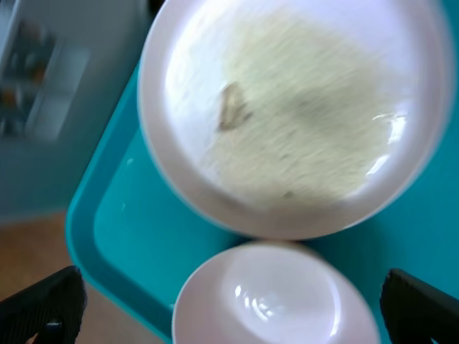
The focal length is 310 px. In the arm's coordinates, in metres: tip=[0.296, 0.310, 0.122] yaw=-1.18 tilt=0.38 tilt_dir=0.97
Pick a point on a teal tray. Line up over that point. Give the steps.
Teal tray: at (456, 233)
Spot straight below the gripper: (270, 201)
Gap right in the image ≈ 0.118 m
Gap up in the image ≈ -0.015 m
Image right, in the arm's axes = (cos(yaw), sin(yaw)) = (cos(-1.18), sin(-1.18)) = (0.381, -0.925)
Image up, in the arm's axes = (-sin(yaw), cos(yaw)) = (0.925, 0.381)
Move = gap right × image right + gap up × image up = 0.118 × (0.381, -0.925) + (-0.015) × (0.925, 0.381) = (0.031, -0.115) m
Target = tip + move = (0.296, 0.310) + (0.031, -0.115) = (0.327, 0.195) m
Length of the move = √(0.031² + (-0.115)²) = 0.119 m
Lined up already (within 0.02 m)? 0.119 ≥ 0.02, so no
